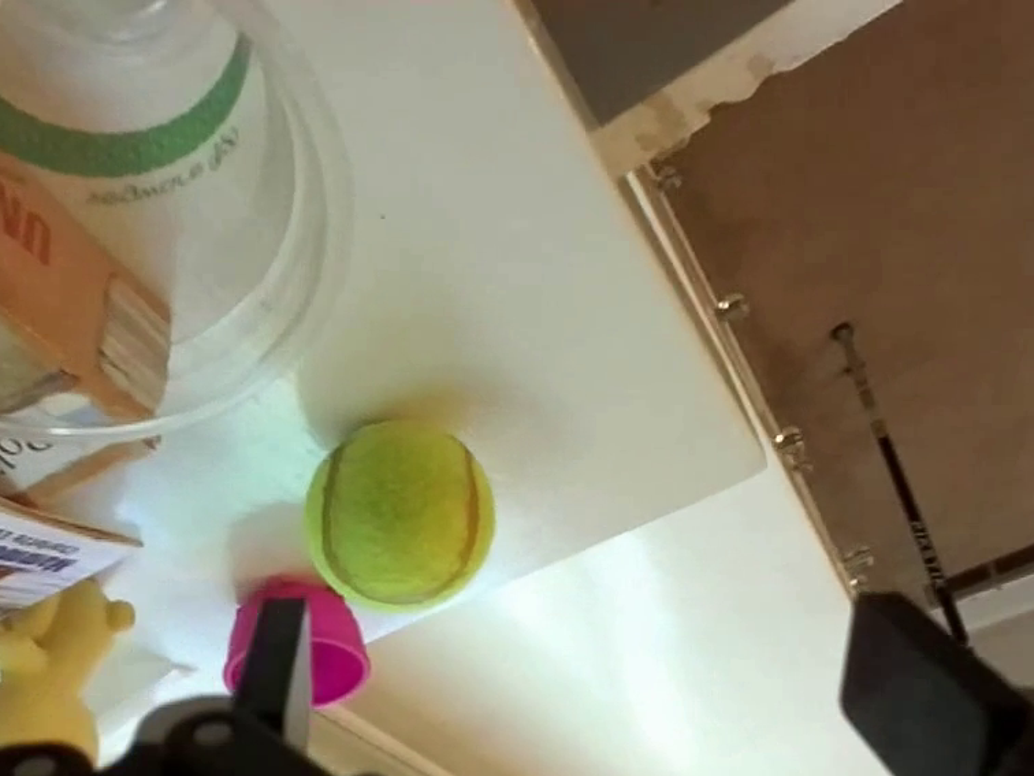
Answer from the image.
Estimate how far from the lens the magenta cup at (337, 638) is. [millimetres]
390mm
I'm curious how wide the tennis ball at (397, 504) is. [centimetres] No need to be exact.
6cm
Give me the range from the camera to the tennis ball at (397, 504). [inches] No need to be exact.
12in
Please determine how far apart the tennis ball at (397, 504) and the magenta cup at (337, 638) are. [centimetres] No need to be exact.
10cm
